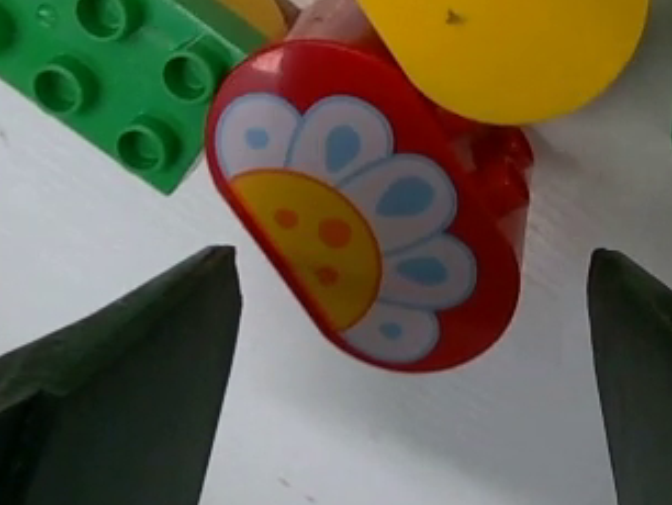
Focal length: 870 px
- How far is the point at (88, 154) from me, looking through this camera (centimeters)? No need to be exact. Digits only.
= 18
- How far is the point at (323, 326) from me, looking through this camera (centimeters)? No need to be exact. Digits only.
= 15
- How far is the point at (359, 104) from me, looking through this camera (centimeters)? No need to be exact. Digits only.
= 13
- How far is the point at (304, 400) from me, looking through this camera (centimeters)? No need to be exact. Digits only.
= 20
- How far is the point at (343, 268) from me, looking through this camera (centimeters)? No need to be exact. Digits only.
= 14
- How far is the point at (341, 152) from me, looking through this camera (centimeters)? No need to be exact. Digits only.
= 13
